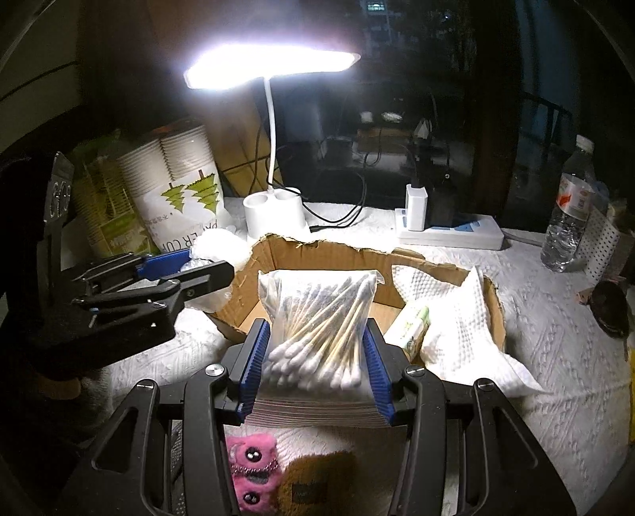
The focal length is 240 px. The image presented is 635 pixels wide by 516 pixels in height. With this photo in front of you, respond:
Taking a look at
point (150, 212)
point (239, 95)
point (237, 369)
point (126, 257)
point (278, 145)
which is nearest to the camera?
point (237, 369)

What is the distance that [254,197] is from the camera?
0.38 metres

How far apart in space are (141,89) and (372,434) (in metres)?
0.62

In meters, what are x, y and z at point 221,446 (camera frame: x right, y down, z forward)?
(-0.025, 0.050, 0.047)

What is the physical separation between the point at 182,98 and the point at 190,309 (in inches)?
14.99

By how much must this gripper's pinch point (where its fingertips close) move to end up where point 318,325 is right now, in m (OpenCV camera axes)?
(0.001, -0.006, -0.017)

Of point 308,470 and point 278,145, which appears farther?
point 278,145

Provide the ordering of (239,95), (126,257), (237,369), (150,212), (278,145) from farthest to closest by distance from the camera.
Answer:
1. (278,145)
2. (239,95)
3. (150,212)
4. (126,257)
5. (237,369)

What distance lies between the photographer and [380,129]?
37.5 cm

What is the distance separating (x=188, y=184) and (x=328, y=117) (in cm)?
26.1

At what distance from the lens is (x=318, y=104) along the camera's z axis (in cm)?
36.9

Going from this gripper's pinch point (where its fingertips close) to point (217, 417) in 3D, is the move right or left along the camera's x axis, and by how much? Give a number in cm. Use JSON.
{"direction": "left", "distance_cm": 3.1}

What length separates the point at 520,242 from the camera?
1.073 ft

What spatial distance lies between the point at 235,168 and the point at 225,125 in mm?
96

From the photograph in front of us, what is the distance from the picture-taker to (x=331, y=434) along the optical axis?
0.17m

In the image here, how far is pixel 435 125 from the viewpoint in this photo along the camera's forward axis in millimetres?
348

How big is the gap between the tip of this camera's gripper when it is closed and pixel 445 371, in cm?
10.3

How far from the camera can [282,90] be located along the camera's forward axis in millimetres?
361

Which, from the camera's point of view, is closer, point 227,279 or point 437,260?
point 227,279

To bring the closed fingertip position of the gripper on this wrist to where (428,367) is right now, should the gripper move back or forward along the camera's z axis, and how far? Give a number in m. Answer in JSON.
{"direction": "forward", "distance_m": 0.048}

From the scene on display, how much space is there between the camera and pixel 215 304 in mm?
169

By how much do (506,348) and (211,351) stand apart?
33.0 centimetres

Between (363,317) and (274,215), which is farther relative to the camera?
(274,215)

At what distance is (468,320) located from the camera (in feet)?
0.55

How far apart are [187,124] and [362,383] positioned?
0.37m

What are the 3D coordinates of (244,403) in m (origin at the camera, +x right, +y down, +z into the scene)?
(-0.024, 0.049, 0.070)

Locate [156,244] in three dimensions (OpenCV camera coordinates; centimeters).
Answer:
(-26.0, -2.4, 34.4)
